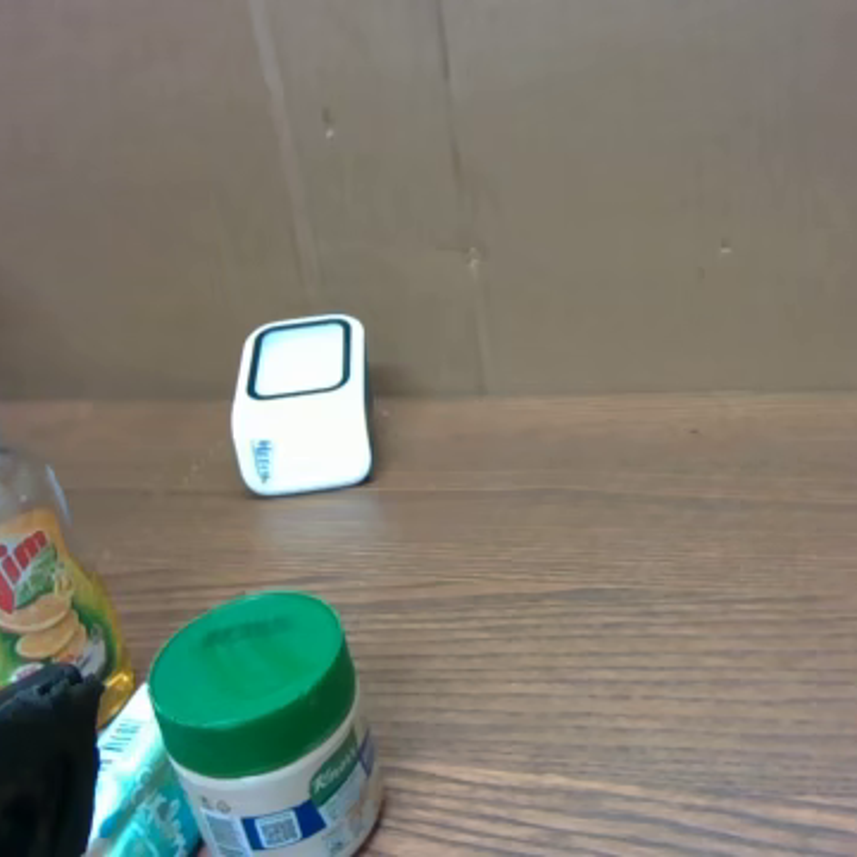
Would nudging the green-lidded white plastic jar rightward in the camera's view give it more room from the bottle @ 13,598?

yes

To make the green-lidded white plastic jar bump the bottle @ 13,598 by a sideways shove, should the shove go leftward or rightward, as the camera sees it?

leftward

